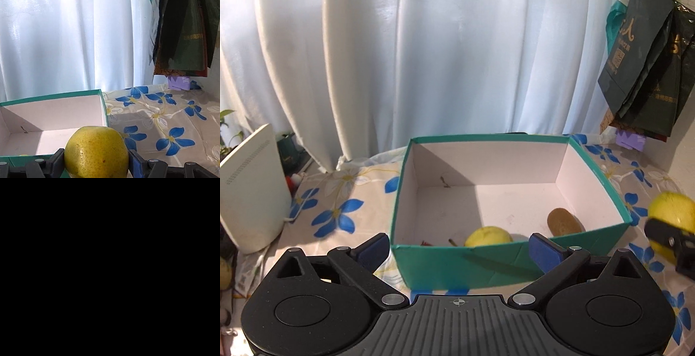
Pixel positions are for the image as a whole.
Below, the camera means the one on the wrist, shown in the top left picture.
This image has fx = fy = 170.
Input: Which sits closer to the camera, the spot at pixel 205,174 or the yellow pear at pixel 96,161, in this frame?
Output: The spot at pixel 205,174
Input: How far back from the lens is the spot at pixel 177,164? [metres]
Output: 0.308 m
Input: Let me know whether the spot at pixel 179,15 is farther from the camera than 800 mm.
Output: Nope
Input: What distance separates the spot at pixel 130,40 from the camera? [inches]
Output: 23.6 in
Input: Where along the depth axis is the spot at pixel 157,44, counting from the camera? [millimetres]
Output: 406 mm
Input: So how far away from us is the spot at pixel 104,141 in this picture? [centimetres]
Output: 11.2 cm
